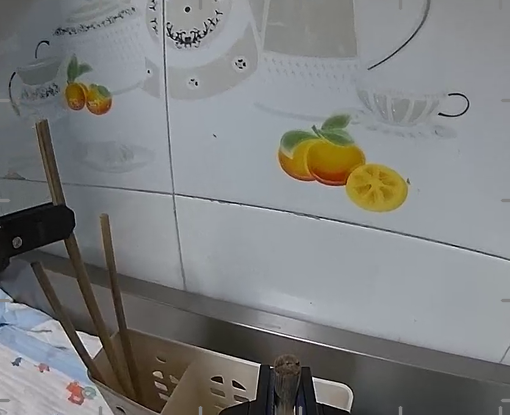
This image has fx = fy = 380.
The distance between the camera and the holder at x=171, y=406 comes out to 26.6 cm.
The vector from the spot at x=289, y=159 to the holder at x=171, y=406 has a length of 21.7 cm.
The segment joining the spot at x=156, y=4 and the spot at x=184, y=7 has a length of 2.7 cm.
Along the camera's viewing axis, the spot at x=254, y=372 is 26.1 cm out.
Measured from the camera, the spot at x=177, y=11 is 26.7 cm away.
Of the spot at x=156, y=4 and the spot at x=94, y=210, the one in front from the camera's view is the spot at x=156, y=4.
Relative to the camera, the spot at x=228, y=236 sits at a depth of 33.9 cm.
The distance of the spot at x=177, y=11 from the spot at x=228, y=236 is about 20.2 cm.
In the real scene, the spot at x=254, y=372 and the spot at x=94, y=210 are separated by 25.2 cm, point to point.
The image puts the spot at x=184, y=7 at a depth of 26.4 cm.
